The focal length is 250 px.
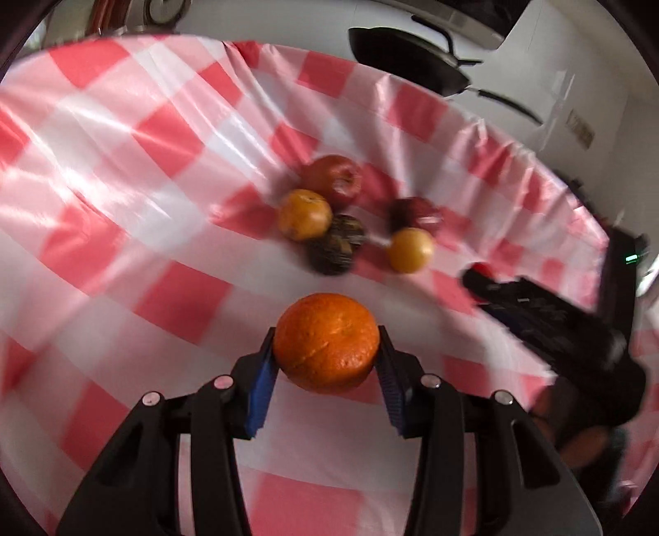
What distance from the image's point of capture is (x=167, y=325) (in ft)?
0.436

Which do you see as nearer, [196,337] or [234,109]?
[196,337]

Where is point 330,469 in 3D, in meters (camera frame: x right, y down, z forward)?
(0.001, 0.105, 0.103)

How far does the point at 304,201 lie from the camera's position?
8.08 inches

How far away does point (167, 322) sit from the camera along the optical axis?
134 mm

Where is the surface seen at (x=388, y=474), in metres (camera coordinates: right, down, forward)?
(0.034, 0.116, 0.107)

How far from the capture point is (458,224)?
1.009ft

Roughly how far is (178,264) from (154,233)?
0.105 feet

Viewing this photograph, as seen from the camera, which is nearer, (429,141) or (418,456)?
(418,456)

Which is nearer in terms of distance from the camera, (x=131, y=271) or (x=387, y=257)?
(x=131, y=271)

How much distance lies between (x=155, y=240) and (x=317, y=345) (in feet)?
0.516

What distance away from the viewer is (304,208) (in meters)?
0.204

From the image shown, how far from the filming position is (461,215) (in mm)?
298

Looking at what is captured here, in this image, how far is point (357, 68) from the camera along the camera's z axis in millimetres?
209

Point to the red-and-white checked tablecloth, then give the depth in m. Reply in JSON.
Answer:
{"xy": [124, 198], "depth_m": 0.130}

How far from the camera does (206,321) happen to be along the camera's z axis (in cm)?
14.5

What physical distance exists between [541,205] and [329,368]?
1.183 feet

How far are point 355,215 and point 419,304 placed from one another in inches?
5.04
